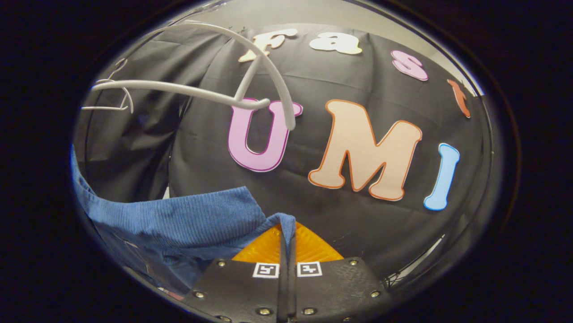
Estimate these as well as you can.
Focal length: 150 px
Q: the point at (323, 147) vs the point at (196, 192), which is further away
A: The point at (196, 192).
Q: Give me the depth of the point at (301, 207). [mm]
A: ~449 millimetres.
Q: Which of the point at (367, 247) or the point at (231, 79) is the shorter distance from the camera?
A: The point at (367, 247).
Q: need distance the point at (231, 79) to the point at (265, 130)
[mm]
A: ~367 millimetres.
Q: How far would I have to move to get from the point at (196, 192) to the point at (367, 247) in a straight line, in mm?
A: ~774 millimetres.
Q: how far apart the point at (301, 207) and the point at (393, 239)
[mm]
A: ~394 millimetres.
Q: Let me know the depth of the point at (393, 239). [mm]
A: ~349 millimetres.
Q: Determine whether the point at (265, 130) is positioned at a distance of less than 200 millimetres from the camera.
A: No.
